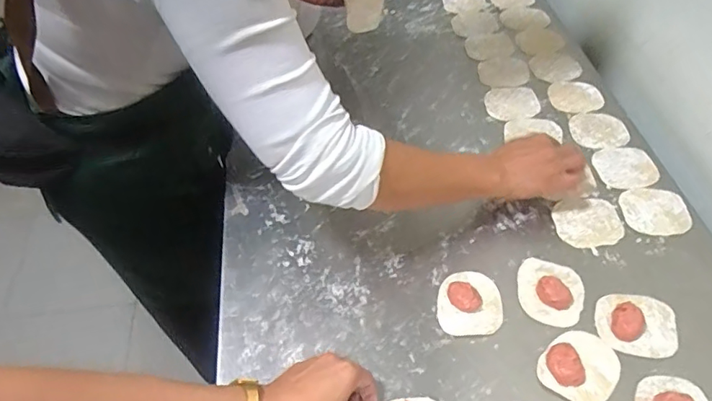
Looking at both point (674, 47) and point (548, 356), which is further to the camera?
point (674, 47)

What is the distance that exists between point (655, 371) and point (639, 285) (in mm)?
101

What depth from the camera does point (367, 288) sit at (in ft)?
2.051

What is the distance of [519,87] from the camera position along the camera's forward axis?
2.811 ft

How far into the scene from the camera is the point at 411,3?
1.009m

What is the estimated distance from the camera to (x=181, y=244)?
805mm

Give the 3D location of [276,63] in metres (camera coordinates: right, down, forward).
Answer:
(-0.069, -0.118, 0.456)

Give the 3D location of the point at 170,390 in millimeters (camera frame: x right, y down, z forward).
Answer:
(-140, 144, 401)

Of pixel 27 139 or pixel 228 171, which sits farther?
pixel 228 171

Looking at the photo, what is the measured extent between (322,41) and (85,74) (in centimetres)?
48.1

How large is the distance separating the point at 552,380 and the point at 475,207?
0.237m

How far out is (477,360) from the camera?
564 millimetres

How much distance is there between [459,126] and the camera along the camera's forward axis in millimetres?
801

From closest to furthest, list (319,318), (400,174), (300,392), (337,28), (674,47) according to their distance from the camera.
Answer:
(300,392), (400,174), (319,318), (674,47), (337,28)

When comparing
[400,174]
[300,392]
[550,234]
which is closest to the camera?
[300,392]

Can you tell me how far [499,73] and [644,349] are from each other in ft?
1.611

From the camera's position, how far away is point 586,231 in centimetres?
66.1

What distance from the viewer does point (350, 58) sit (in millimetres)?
933

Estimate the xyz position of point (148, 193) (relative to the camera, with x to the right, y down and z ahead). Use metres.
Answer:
(-0.276, -0.009, 0.704)

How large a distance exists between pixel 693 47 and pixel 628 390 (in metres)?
0.478

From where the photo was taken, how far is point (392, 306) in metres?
0.607

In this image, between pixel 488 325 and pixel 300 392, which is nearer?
pixel 300 392

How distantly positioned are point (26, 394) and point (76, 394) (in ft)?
0.100
